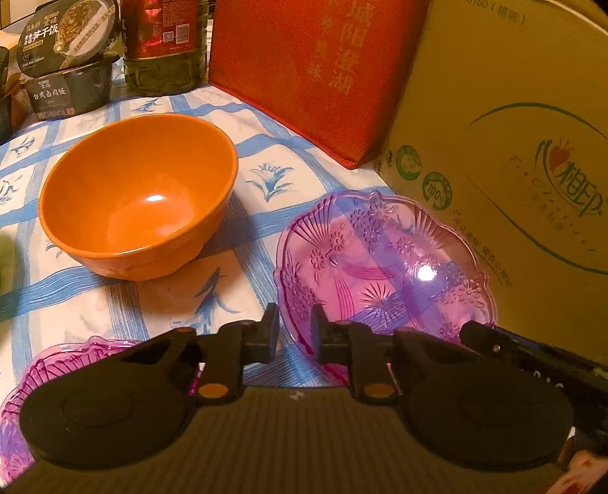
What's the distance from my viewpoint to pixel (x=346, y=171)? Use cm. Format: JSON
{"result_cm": 33.3}

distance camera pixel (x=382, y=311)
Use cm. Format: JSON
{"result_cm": 22.2}

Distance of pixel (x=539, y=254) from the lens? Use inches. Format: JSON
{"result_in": 6.9}

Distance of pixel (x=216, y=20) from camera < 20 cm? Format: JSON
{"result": false}

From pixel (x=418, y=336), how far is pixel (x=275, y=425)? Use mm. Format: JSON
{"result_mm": 63}

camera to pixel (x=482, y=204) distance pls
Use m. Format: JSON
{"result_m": 0.224}

